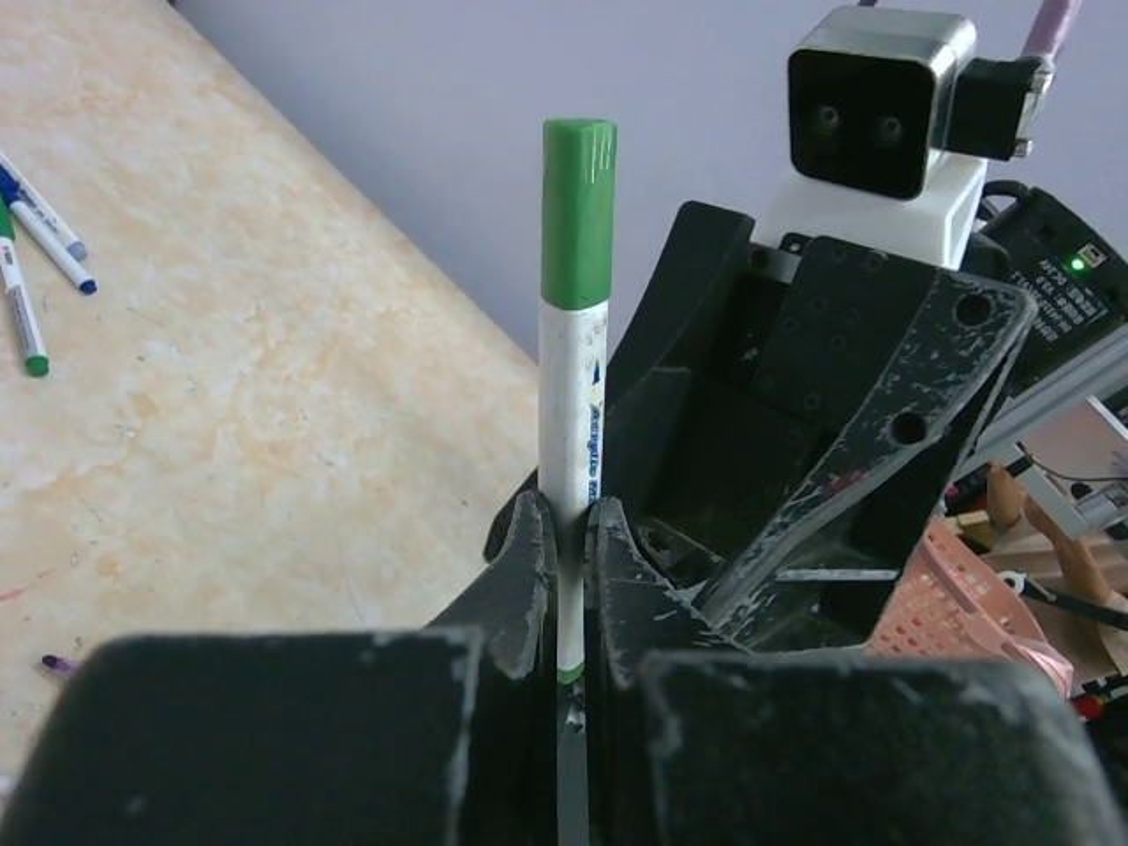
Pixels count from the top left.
Input: Of the green cap at (577,201) and the pen at (9,189), which lies nearer to the camera?
Output: the green cap
Input: Grasp planning: width of the green cap at (577,201)?
Output: 1.2 centimeters
Input: Give the true size of the green cap at (577,201) along its longest axis.
Output: 3.0 centimeters
Input: What is the distance between the green cap at (577,201) and the pen at (9,189), measured point to point?
Output: 49.1 centimeters
